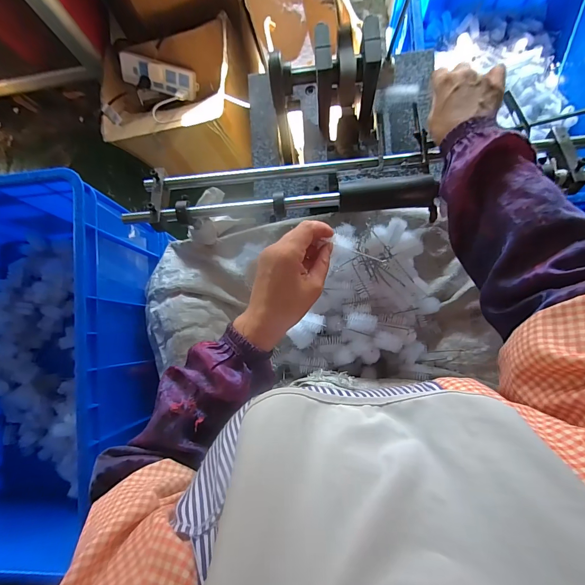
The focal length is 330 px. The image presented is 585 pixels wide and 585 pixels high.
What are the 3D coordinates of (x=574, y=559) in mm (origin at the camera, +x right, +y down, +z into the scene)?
(112, 107, 124)

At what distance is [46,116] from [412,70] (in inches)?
56.58

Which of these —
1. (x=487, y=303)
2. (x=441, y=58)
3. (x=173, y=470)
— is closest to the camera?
(x=173, y=470)

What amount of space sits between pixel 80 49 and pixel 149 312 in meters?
0.991

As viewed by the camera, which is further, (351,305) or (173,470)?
(351,305)

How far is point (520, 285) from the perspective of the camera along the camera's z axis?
0.322 m

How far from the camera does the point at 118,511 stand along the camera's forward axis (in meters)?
0.245

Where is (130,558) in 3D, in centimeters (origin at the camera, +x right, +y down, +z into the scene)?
(-9.6, 15.8, 18.3)

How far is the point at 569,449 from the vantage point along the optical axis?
191 mm

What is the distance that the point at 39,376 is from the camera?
28.06 inches

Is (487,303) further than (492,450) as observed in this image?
Yes

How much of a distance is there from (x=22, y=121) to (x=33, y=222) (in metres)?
1.116

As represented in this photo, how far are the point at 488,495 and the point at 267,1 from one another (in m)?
1.260

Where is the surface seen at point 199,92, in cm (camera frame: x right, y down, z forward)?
(-30.3, -63.9, 115.1)

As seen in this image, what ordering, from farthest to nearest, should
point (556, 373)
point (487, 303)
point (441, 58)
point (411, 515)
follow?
point (441, 58) > point (487, 303) > point (556, 373) > point (411, 515)

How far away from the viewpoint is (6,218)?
662 mm

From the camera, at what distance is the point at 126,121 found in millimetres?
1145

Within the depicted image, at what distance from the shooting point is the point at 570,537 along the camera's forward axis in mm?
132

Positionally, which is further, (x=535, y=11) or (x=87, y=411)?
(x=535, y=11)

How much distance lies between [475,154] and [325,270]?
189mm

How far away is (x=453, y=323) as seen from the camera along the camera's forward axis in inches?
21.62

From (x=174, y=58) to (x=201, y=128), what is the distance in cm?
27.1

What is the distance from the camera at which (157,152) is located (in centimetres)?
109.9
